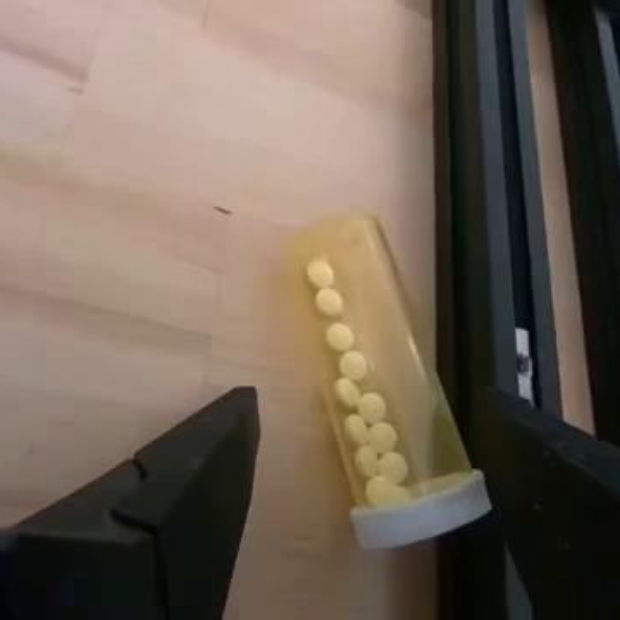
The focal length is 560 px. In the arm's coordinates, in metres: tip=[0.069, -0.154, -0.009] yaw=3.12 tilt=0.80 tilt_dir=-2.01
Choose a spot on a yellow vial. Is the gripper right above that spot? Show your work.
Yellow vial: pixel (383, 379)
Where the gripper would land: (372, 405)
Error right in the picture ≈ 0.002 m
Error up in the picture ≈ 0.005 m
Picture right, in the arm's axes = (cos(yaw), sin(yaw)) = (cos(3.12), sin(3.12)) = (-1.000, 0.022)
Picture up, in the arm's axes = (-sin(yaw), cos(yaw)) = (-0.022, -1.000)
Move = error right × picture right + error up × picture up = 0.002 × (-1.000, 0.022) + 0.005 × (-0.022, -1.000) = (-0.002, -0.005) m
Goal = tip + move = (0.069, -0.154) + (-0.002, -0.005) = (0.067, -0.159) m
Length of the move = √((-0.002)² + (-0.005)²) = 0.005 m
Lined up (within 0.02 m)? 0.005 < 0.02, so yes
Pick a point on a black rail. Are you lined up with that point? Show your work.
Black rail: pixel (469, 224)
Where the gripper would land: (372, 405)
Error right in the picture ≈ 0.027 m
Error up in the picture ≈ 0.046 m
Picture right, in the arm's axes = (cos(yaw), sin(yaw)) = (cos(3.12), sin(3.12)) = (-1.000, 0.022)
Picture up, in the arm's axes = (-sin(yaw), cos(yaw)) = (-0.022, -1.000)
Move = error right × picture right + error up × picture up = 0.027 × (-1.000, 0.022) + 0.046 × (-0.022, -1.000) = (-0.028, -0.045) m
Goal = tip + move = (0.069, -0.154) + (-0.028, -0.045) = (0.041, -0.199) m
Length of the move = √((-0.028)² + (-0.045)²) = 0.053 m
Lined up (within 0.02 m)? 0.053 ≥ 0.02, so no
